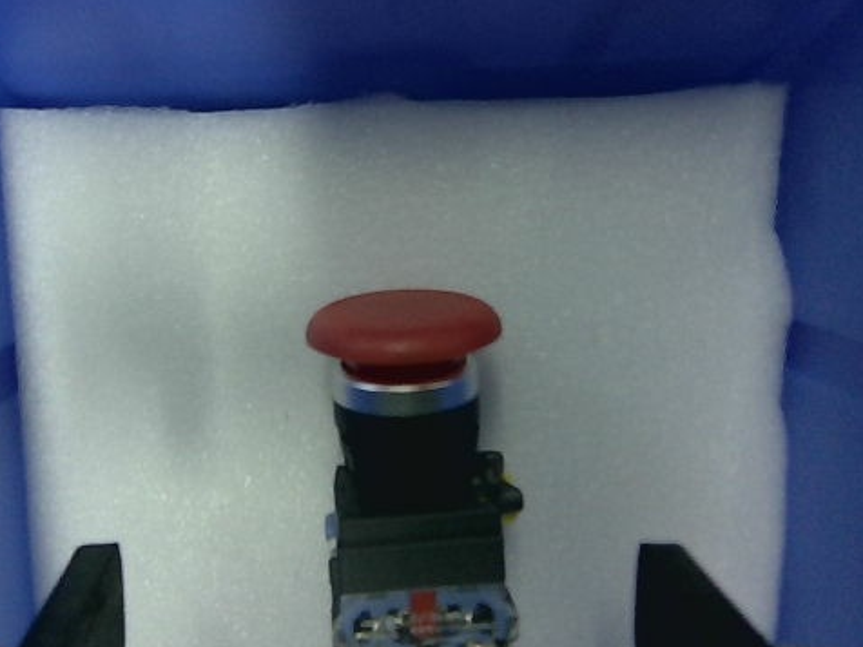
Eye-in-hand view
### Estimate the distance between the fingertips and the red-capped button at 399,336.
43 mm

